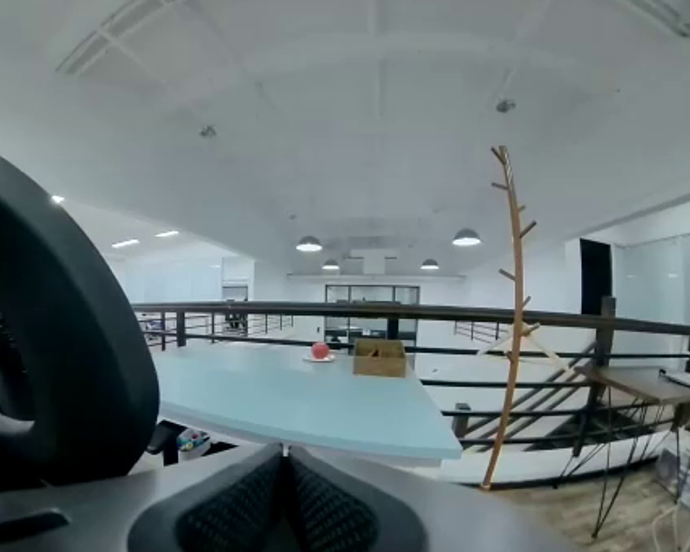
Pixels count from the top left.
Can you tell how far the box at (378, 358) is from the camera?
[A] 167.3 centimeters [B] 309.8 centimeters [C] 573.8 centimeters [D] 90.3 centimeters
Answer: D
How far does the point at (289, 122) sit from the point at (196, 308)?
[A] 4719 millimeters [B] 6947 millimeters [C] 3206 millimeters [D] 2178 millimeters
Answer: C
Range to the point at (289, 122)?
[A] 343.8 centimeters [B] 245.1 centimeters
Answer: A
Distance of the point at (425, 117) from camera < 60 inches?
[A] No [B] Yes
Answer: A
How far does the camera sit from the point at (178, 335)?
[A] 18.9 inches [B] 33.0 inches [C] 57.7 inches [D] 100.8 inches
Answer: C
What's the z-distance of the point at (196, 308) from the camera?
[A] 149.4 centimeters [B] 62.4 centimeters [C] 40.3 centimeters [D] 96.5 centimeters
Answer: A
